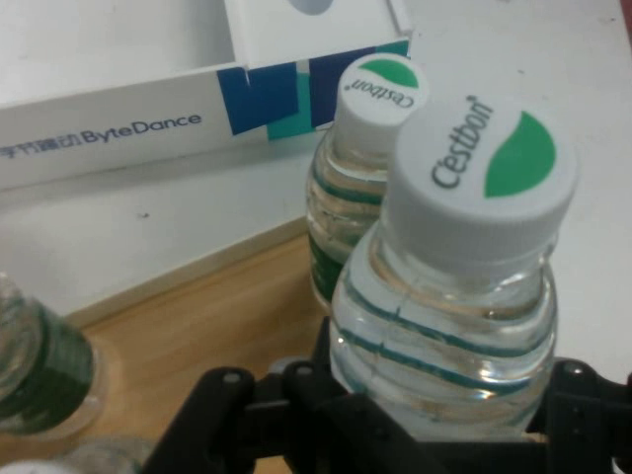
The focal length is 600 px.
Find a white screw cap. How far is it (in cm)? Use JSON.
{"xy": [382, 88], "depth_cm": 20.2}
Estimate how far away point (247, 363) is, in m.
0.35
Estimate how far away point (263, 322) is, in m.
0.36
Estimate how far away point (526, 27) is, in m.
0.46
